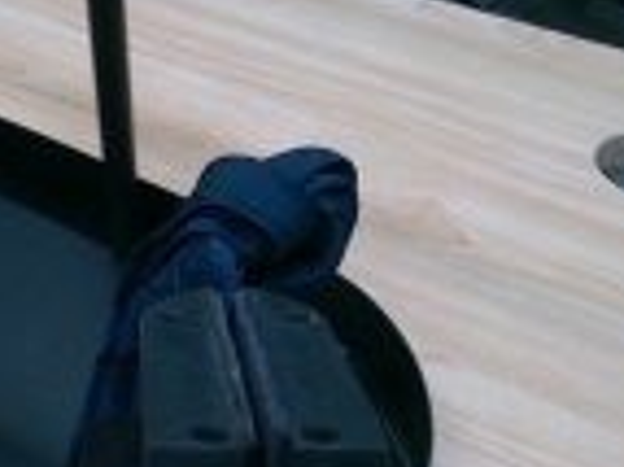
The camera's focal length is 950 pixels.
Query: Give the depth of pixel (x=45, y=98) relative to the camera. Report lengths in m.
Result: 0.441 meters, roughly.
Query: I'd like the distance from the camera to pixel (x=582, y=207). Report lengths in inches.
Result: Looks like 15.6 inches.
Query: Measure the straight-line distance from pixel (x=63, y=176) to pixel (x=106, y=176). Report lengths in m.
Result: I get 0.045 meters.
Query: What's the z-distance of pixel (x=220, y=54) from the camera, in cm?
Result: Roughly 47.5 centimeters.
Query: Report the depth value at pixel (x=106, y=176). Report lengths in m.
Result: Close to 0.326 meters.
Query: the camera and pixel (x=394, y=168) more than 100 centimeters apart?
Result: nope
